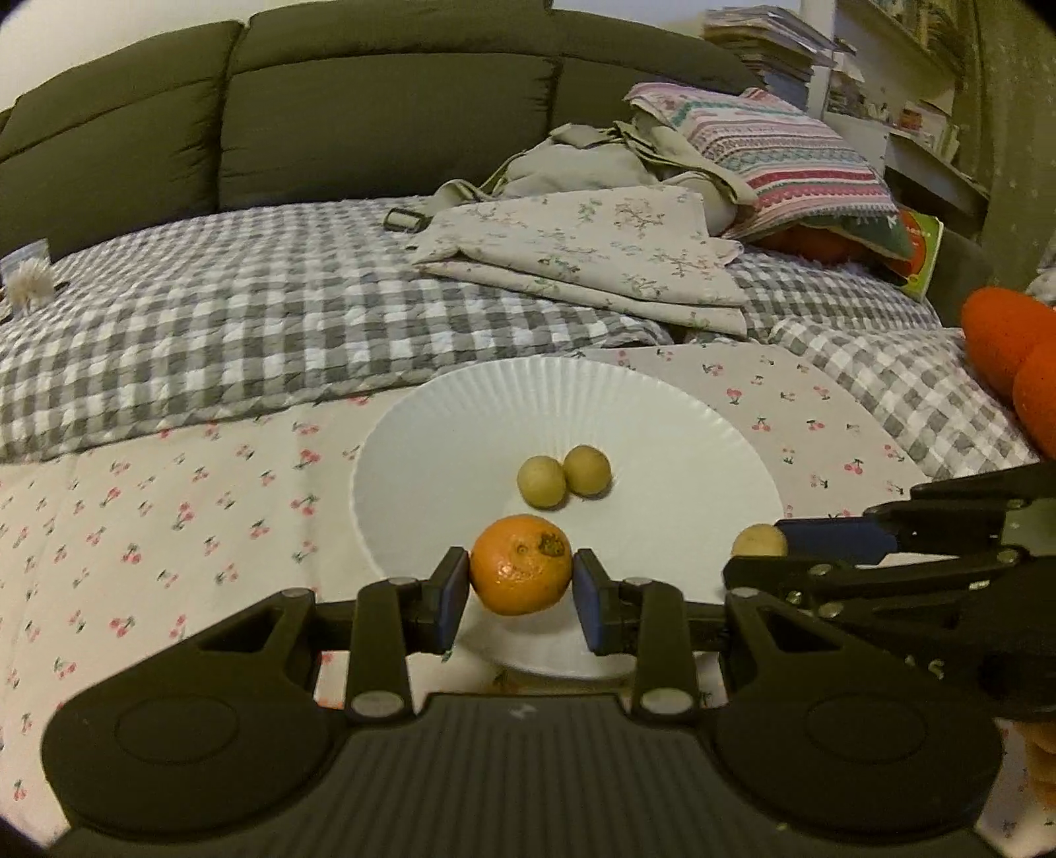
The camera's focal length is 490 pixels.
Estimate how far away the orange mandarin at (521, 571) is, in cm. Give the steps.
Real size ~ 3.1 cm
Opposite edges: (521, 514), (521, 615)
Apparent size = 615 - 514 = 101 px
Distance from the camera = focal length * real size / apparent size = 490 * 3.1 / 101 = 15.0 cm
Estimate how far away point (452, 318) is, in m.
0.361
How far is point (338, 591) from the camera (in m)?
0.216
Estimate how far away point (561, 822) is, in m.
0.040
